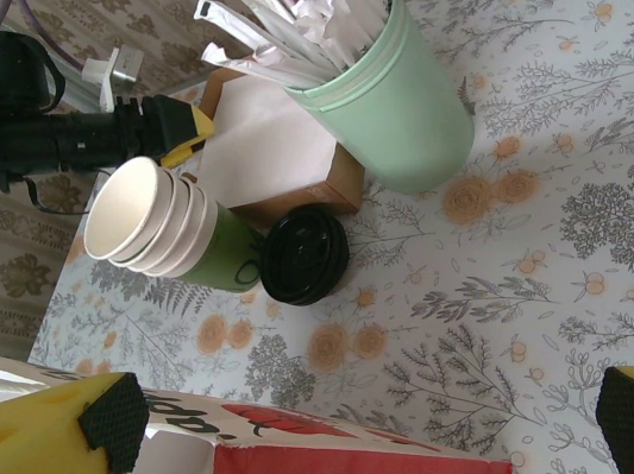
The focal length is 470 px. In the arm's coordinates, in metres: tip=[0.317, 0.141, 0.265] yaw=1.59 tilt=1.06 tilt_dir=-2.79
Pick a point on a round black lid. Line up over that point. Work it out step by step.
Round black lid: pixel (302, 254)
Spot straight below the gripper: (579, 449)
Offset right in the picture ~ -0.202 m
Offset up in the picture ~ 0.171 m
Picture right, in the arm's axes = (cos(yaw), sin(yaw)) = (cos(1.59), sin(1.59)) = (-0.019, 1.000)
Picture up, in the arm's axes = (-sin(yaw), cos(yaw)) = (-1.000, -0.019)
Move = offset right * picture right + offset up * picture up = -0.202 * (-0.019, 1.000) + 0.171 * (-1.000, -0.019) = (-0.167, -0.205) m
New position = tip + move = (0.317, 0.141) + (-0.167, -0.205) = (0.150, -0.064) m
Distance to move = sqrt((-0.167)**2 + (-0.205)**2) = 0.264 m
Lined up before the move (within 0.02 m)? 0.264 >= 0.02, so no
